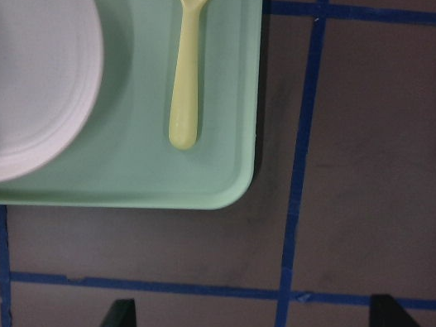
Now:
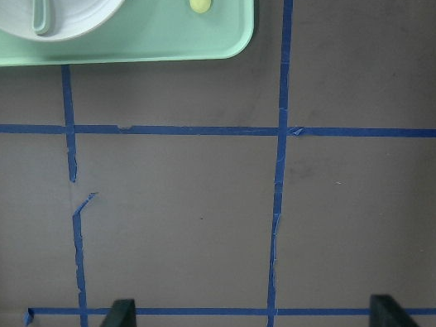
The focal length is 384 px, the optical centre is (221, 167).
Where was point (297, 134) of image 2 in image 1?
[303, 300]
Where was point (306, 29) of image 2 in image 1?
[324, 174]
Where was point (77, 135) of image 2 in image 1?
[13, 284]
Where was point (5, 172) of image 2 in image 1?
out of view
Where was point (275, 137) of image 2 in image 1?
[274, 302]
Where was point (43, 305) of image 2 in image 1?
out of view
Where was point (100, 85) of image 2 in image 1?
[45, 227]
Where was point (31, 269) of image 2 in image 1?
out of view
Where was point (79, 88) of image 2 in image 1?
[18, 228]
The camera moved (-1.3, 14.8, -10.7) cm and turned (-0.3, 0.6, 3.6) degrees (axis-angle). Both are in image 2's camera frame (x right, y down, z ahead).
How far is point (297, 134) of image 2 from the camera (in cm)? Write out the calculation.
Same point in image 1: (303, 300)
Lens distortion: small
With the camera's turn undone = (303, 300) rotated by (0.3, -0.6, -3.6) degrees = (307, 292)
Parallax in y = 292 - 134 = 158 px
Pixels from centre = 292 - 167 = 125 px
Depth = (focal length × move down - pixels from centre × move ahead) / parallax = (384 × 14.8 - 125 × (-10.7)) / 158 = (5683.2 - (-1337.5)) / 158 = 7020.7 / 158 = 44.4 cm
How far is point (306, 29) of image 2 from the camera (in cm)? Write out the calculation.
Same point in image 1: (324, 174)
Lens distortion: small
With the camera's turn undone = (324, 174) rotated by (0.3, -0.6, -3.6) degrees = (320, 166)
Parallax in y = 166 - 29 = 137 px
Pixels from centre = 166 - 167 = -1 px
Depth = (focal length × move down - pixels from centre × move ahead) / parallax = (384 × 14.8 - (-1) × (-10.7)) / 137 = (5683.2 - 10.7) / 137 = 5672.5 / 137 = 41.4 cm
